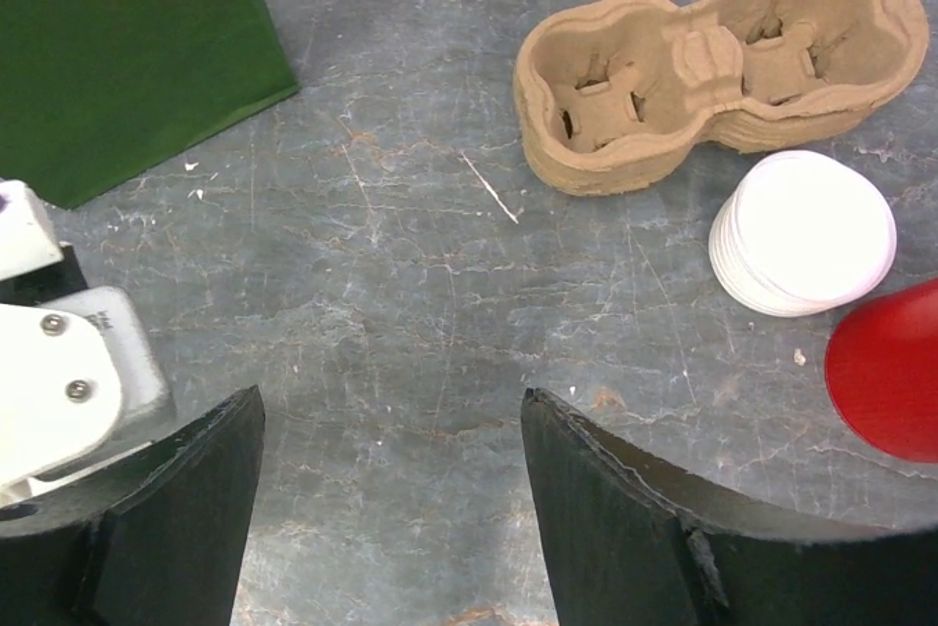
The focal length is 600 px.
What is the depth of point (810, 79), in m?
0.369
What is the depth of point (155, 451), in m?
0.101
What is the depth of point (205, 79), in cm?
40.8
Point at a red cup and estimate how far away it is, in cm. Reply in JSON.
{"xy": [906, 346], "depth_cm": 31.1}
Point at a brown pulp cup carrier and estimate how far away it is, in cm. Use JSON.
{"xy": [651, 76], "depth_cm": 37.1}
